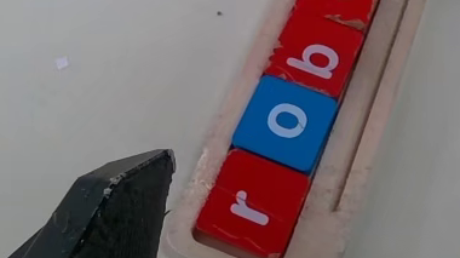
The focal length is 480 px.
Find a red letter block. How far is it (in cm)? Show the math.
Location: (314, 57)
Edge pixels: (279, 39), (353, 66)
Span in the image = √((353 − 279)² + (66 − 39)²) = 79 px
Actual span ≈ 3.1 cm
Distance = focal length × actual span ÷ span in the image = 480 × 3.1 ÷ 79 = 18.8 cm
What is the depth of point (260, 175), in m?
0.168
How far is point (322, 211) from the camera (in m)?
0.169
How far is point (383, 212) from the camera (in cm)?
17.1
